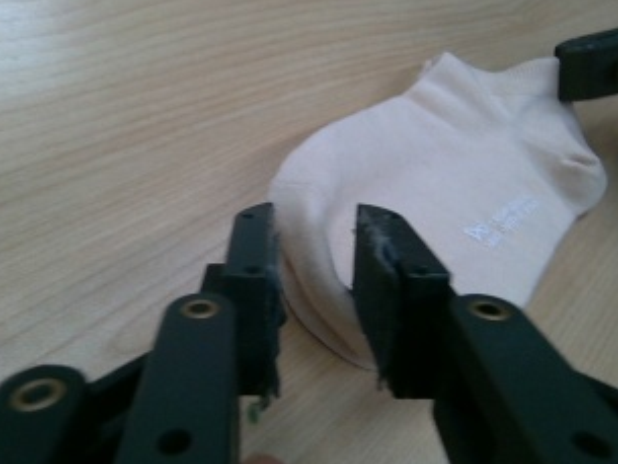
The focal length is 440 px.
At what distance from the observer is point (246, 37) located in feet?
0.609

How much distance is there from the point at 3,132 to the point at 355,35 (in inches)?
6.51

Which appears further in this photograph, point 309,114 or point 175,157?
point 309,114

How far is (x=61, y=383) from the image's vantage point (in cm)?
5.6

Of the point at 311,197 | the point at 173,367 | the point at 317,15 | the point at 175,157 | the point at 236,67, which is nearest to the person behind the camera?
the point at 173,367

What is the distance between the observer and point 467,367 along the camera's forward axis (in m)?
0.065

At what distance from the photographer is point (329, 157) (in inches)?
5.40

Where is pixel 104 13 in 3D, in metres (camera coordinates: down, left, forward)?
(-0.083, 0.078, 0.160)

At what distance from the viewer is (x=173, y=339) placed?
0.204ft

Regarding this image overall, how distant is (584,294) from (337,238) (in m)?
0.121

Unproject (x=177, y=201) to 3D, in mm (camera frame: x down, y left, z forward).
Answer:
(-9, 40, 130)

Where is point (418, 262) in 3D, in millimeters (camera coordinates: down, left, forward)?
(5, -19, 79)

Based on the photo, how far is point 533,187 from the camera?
0.188 m

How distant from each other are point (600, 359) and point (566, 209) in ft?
0.199

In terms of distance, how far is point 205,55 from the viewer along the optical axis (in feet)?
0.556

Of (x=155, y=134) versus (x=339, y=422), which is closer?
(x=339, y=422)

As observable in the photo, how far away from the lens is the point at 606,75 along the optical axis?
20.7 centimetres

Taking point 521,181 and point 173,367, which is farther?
point 521,181

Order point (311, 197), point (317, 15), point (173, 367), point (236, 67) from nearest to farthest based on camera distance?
point (173, 367) < point (311, 197) < point (236, 67) < point (317, 15)

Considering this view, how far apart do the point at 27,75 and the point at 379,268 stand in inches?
4.99

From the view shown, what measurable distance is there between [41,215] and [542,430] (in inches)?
4.62

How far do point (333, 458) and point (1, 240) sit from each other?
100 millimetres

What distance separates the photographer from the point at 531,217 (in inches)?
6.99
